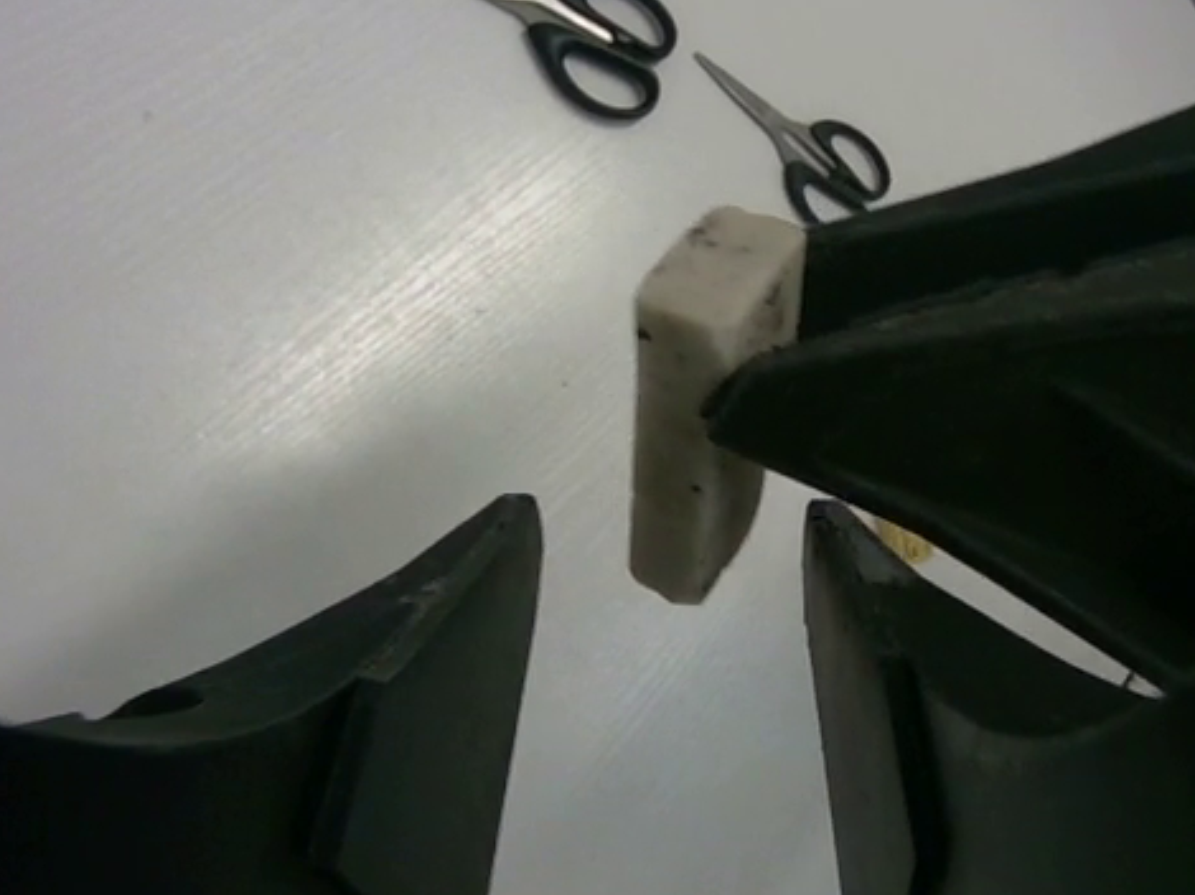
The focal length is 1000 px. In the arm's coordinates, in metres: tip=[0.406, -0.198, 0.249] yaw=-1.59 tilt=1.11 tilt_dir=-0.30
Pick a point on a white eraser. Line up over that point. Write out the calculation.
White eraser: at (718, 303)
Spot straight below the gripper: (667, 516)
Error right in the image ~ -0.019 m, after correcting for the viewing angle (in raw pixels, the point is right of the landing spot)
Error up in the image ~ 0.019 m
Image right, in the arm's axes = (cos(yaw), sin(yaw)) = (cos(-1.59), sin(-1.59)) = (-0.019, -1.000)
Image up, in the arm's axes = (-sin(yaw), cos(yaw)) = (1.000, -0.019)
Move = error right * image right + error up * image up = -0.019 * (-0.019, -1.000) + 0.019 * (1.000, -0.019) = (0.019, 0.019) m
Target = tip + move = (0.406, -0.198) + (0.019, 0.019) = (0.425, -0.179) m
Length of the move = sqrt(0.019**2 + 0.019**2) = 0.027 m
Already lined up (within 0.02 m)? 0.027 >= 0.02, so no
